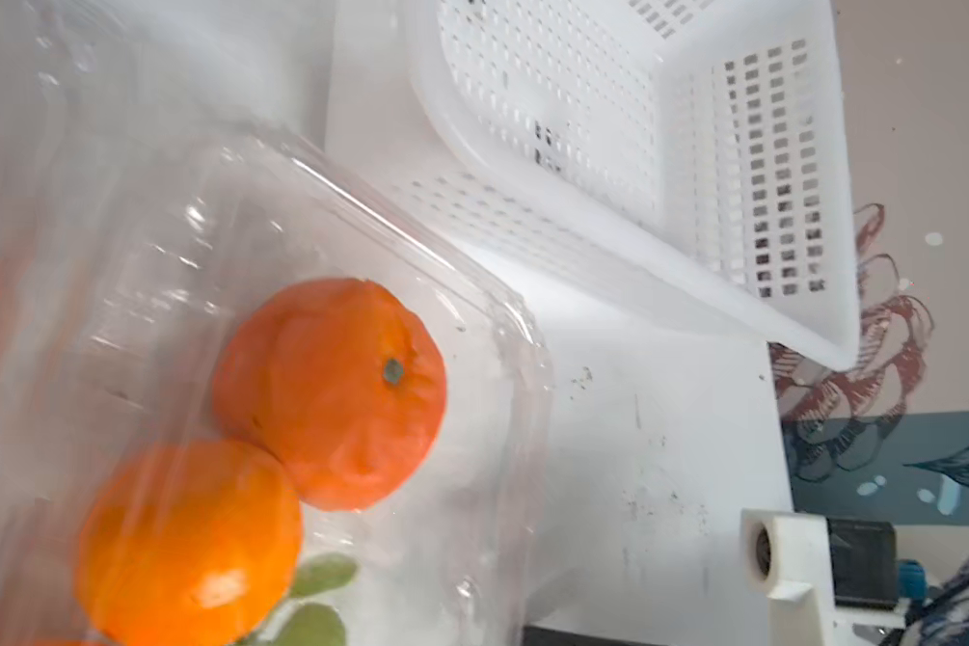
[request] Is it false that the large orange at (331, 363) sits right of the photo's centre?
[reply] yes
[request] To slide the large orange at (331, 363) away from the centre of the photo, which side of it should you push on, left or right?
[reply] right
